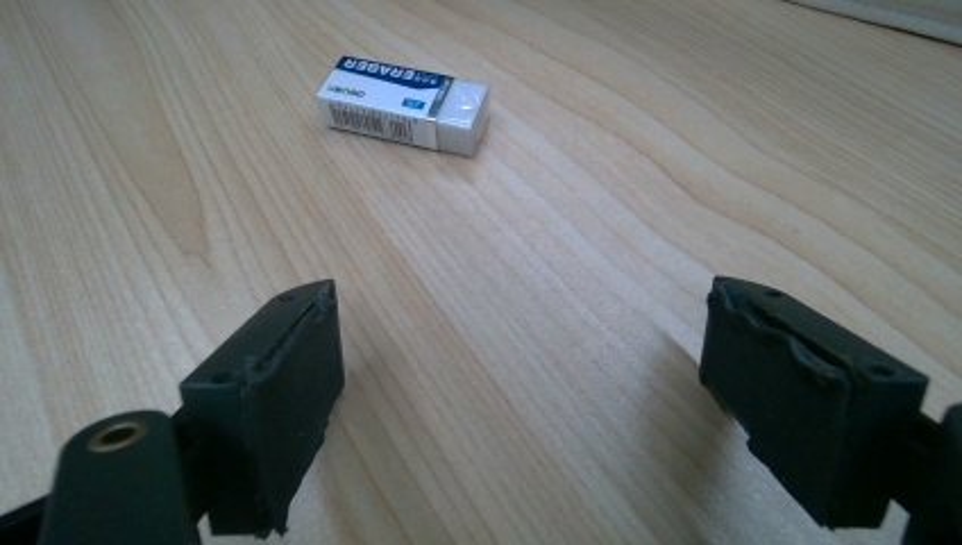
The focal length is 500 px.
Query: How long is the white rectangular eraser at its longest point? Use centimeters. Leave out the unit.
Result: 4.4
